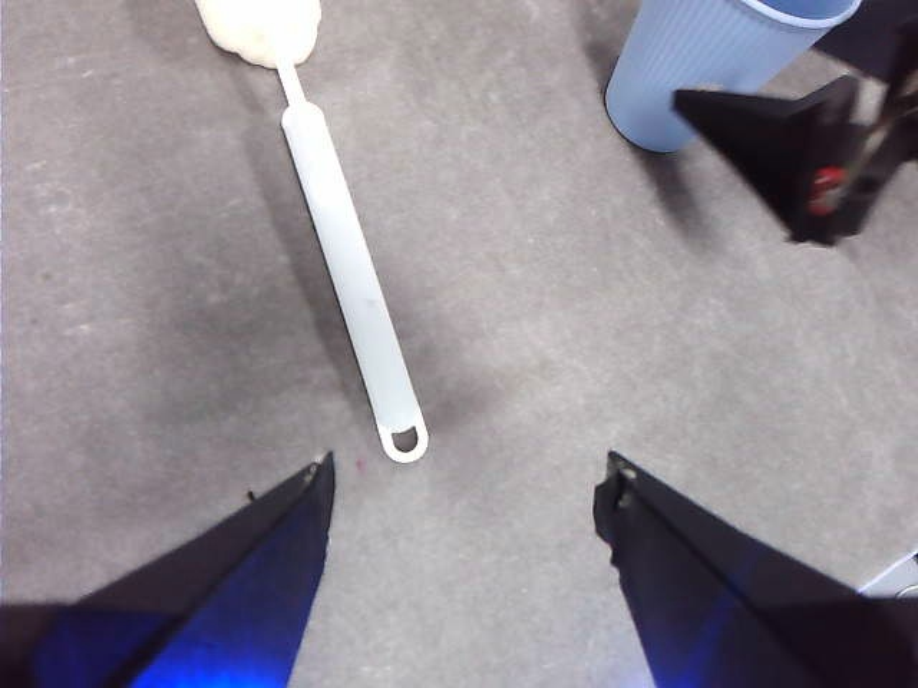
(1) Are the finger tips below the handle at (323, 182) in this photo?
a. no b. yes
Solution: b
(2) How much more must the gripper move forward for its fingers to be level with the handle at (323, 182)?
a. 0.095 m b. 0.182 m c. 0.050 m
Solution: b
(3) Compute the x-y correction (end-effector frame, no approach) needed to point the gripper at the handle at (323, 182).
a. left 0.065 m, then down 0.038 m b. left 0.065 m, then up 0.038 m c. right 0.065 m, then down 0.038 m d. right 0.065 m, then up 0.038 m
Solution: b
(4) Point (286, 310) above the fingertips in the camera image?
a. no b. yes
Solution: b
